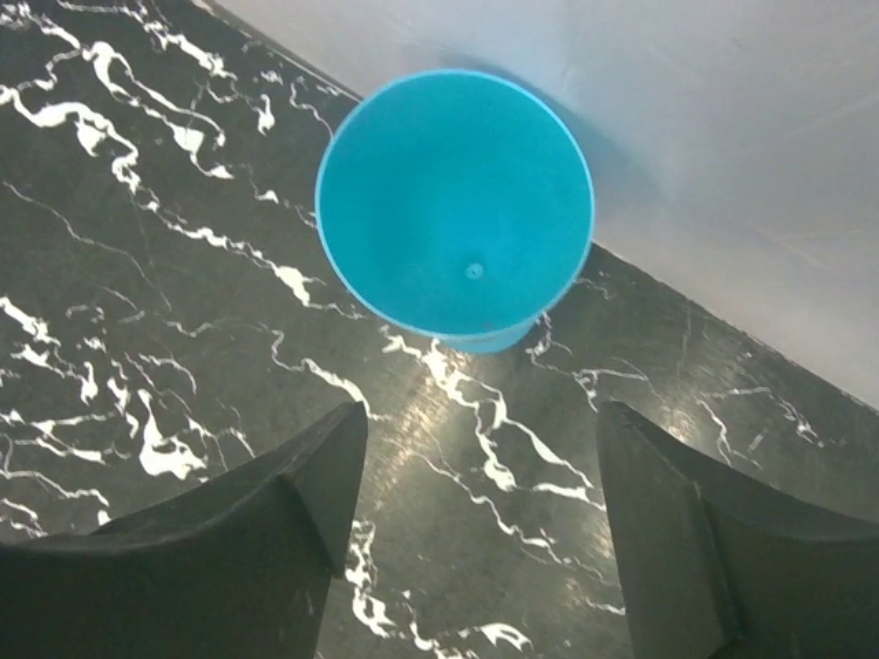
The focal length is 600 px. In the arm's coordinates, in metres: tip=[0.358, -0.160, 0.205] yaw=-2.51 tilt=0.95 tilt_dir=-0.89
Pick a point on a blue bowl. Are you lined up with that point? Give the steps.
Blue bowl: pixel (452, 175)
Where the gripper would land, going straight down: (496, 392)
Gap right in the image ~ -0.012 m
Gap up in the image ~ 0.089 m
Image right, in the arm's axes = (cos(yaw), sin(yaw)) = (cos(-2.51), sin(-2.51)) = (-0.807, -0.590)
Image up, in the arm's axes = (-sin(yaw), cos(yaw)) = (0.590, -0.807)
Move = gap right * image right + gap up * image up = -0.012 * (-0.807, -0.590) + 0.089 * (0.590, -0.807) = (0.062, -0.065) m
Target = tip + move = (0.358, -0.160) + (0.062, -0.065) = (0.420, -0.225) m
Length of the move = sqrt(0.062**2 + (-0.065)**2) = 0.090 m
Lined up (within 0.02 m)? 0.090 >= 0.02, so no
